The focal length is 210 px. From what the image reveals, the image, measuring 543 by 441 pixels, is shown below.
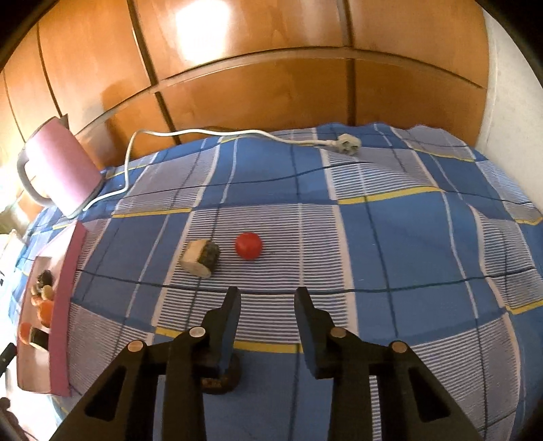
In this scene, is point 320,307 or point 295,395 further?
point 320,307

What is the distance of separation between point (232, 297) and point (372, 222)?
0.530ft

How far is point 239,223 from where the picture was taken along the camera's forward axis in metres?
0.22

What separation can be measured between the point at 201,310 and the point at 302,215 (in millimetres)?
135

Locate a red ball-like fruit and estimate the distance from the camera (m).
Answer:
(248, 245), 0.180 m

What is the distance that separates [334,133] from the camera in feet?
1.08

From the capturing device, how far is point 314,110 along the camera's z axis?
34.1cm

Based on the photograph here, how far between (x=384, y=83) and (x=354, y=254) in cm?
35.0

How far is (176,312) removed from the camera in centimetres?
16.6

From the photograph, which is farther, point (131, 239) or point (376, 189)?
point (131, 239)

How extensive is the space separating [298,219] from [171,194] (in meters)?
0.19

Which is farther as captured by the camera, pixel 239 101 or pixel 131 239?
pixel 239 101

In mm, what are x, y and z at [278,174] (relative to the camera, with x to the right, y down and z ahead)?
(15, -81, 261)

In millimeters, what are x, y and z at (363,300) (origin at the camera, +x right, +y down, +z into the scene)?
(76, 50, 147)

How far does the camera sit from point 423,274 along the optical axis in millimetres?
148

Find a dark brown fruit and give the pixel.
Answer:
(223, 380)

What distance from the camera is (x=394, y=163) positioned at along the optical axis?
253 mm

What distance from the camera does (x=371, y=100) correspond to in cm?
30.2

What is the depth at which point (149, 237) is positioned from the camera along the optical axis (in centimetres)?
23.4
